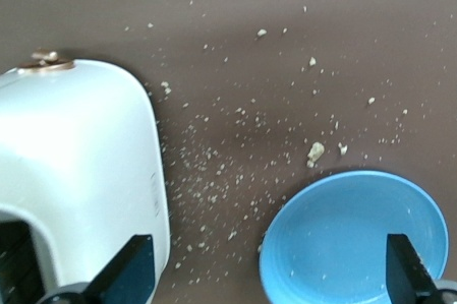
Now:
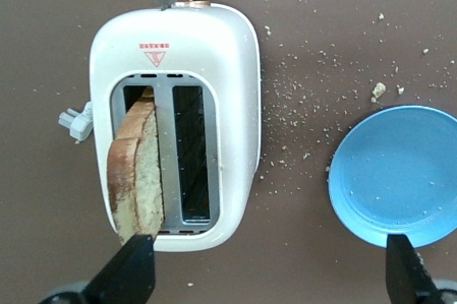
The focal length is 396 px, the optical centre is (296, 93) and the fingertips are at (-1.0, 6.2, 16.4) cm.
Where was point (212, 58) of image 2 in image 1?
[38, 182]
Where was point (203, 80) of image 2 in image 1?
[25, 214]
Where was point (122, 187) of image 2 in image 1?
out of view
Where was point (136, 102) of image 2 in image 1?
out of view
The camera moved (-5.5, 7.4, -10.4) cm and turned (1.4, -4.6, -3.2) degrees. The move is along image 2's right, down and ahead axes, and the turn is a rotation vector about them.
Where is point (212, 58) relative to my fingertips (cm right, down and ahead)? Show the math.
In image 1: (38, 182)
Lens distortion: small
Corrected for the turn = (38, 182) rotated by (-1.4, 4.6, 3.2) degrees = (75, 175)
Parallax in x = 75 - 212 = -137 px
Pixels from centre = 75 - 296 = -221 px
Depth = (focal length × move right - pixels from centre × move ahead) / parallax = (396 × (-5.5) - (-221) × (-10.4)) / (-137) = (-2178 - 2298.4) / (-137) = -4476.4 / (-137) = 32.7 cm
Right of the camera = (x - centre x) × depth / focal length = (212 - 296) × 32.7 / 396 = -6.9 cm
Down from the camera = (y - centre y) × depth / focal length = (58 - 93) × 32.7 / 396 = -2.9 cm
Offset = (right, down, depth) - fingertips = (-6.9, -2.9, 32.7) - (-1.0, 6.2, 16.4) = (-5.9, -9.1, 16.3) cm
Would the fingertips close on that exact spot? no
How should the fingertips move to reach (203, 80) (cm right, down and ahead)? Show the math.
In image 1: (25, 214)
Lens distortion: small
Corrected for the turn = (25, 214) rotated by (-1.4, 4.6, 3.2) degrees = (61, 204)
Parallax in x = 61 - 203 = -142 px
Pixels from centre = 61 - 296 = -235 px
Depth = (focal length × move right - pixels from centre × move ahead) / parallax = (396 × (-5.5) - (-235) × (-10.4)) / (-142) = (-2178 - 2444) / (-142) = -4622 / (-142) = 32.5 cm
Right of the camera = (x - centre x) × depth / focal length = (203 - 296) × 32.5 / 396 = -7.6 cm
Down from the camera = (y - centre y) × depth / focal length = (80 - 93) × 32.5 / 396 = -1.1 cm
Offset = (right, down, depth) - fingertips = (-7.6, -1.1, 32.5) - (-1.0, 6.2, 16.4) = (-6.6, -7.3, 16.1) cm
Would the fingertips close on that exact spot? no
